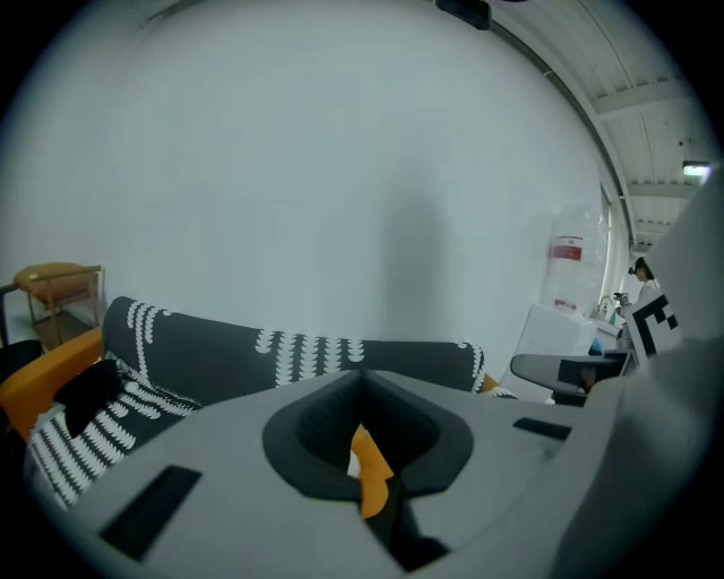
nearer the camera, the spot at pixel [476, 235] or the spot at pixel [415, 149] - the spot at pixel [415, 149]
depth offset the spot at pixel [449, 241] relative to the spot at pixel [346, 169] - 84 millimeters
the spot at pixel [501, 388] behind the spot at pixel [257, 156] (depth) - 79 millimeters
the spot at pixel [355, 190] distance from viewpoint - 450 millimeters
